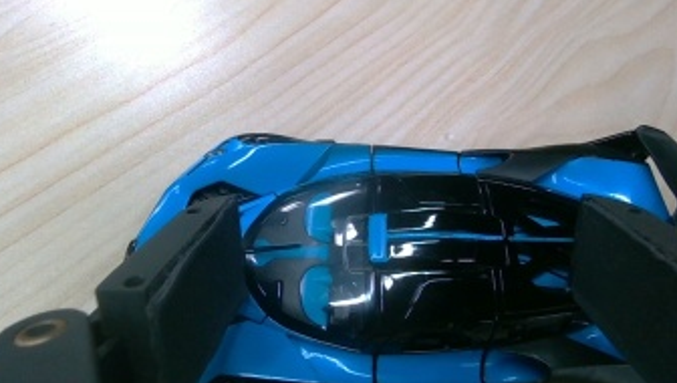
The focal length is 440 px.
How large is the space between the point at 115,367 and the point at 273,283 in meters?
0.040

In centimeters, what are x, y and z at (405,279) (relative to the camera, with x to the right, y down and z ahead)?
(1.5, 1.9, 9.4)

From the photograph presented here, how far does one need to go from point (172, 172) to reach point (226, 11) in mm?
75

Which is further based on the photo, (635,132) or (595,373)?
(635,132)

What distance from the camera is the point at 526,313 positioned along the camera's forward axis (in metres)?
0.094

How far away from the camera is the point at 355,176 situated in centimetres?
11.3

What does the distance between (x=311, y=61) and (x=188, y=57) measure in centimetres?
4.5

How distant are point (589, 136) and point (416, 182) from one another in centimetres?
8.9

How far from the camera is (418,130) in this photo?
0.153 m

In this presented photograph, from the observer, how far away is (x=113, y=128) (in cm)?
15.0

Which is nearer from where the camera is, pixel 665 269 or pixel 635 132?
pixel 665 269

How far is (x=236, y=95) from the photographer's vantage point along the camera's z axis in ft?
0.520

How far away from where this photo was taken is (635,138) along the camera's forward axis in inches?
4.46

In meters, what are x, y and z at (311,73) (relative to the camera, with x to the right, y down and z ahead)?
(-0.010, -0.044, 0.164)

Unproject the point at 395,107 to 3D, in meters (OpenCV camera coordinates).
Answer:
(0.021, -0.030, 0.158)

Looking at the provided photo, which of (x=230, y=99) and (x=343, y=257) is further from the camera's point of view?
(x=230, y=99)

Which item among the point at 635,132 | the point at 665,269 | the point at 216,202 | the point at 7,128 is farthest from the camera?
the point at 7,128

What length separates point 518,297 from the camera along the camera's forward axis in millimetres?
94

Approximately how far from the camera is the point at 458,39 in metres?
0.176

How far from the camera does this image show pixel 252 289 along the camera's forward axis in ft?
0.314

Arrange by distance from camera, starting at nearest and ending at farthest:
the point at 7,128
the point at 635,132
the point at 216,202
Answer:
the point at 216,202 < the point at 635,132 < the point at 7,128

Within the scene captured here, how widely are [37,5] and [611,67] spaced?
0.751 feet

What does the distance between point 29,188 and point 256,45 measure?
3.53 inches
